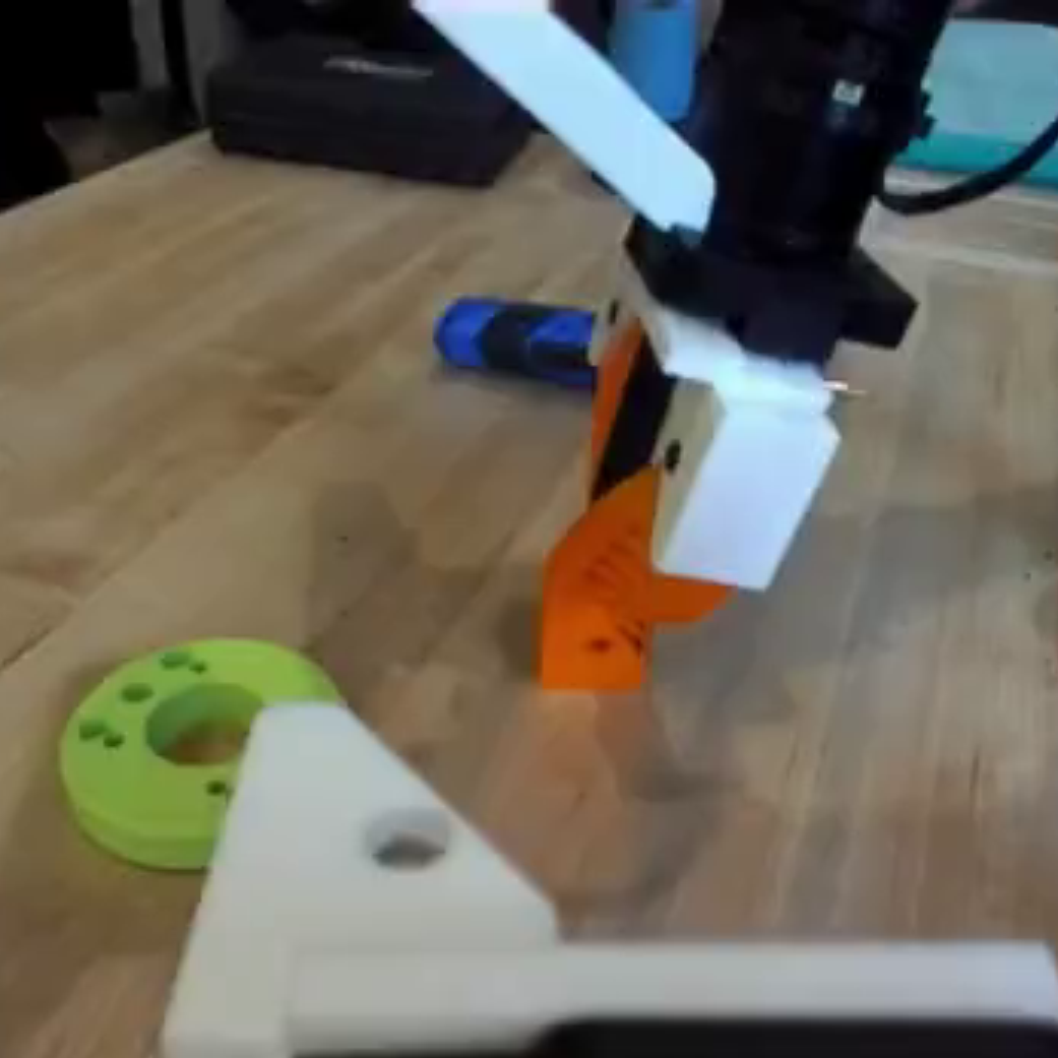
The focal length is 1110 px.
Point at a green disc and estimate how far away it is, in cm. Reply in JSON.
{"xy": [157, 730], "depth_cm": 36.0}
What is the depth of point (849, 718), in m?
0.41
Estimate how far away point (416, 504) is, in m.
0.50
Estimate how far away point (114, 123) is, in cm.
234.5
